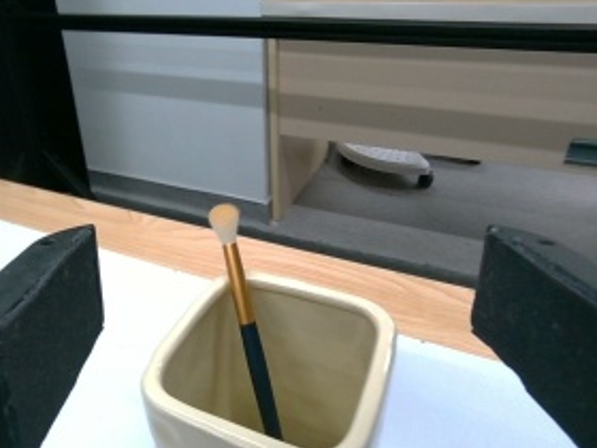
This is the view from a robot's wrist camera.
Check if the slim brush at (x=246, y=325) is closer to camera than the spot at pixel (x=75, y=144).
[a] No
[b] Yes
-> [b] Yes
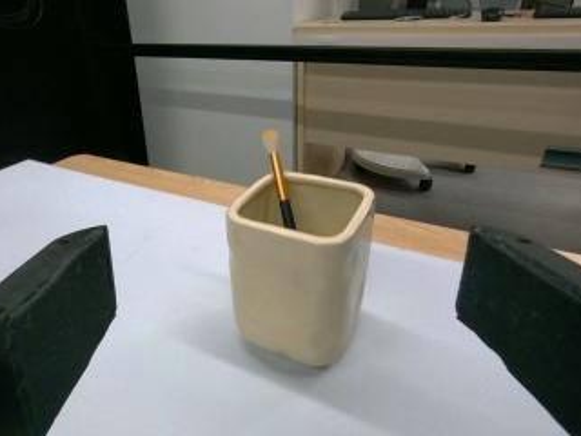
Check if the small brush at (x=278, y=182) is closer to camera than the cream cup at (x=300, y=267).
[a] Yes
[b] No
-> [b] No
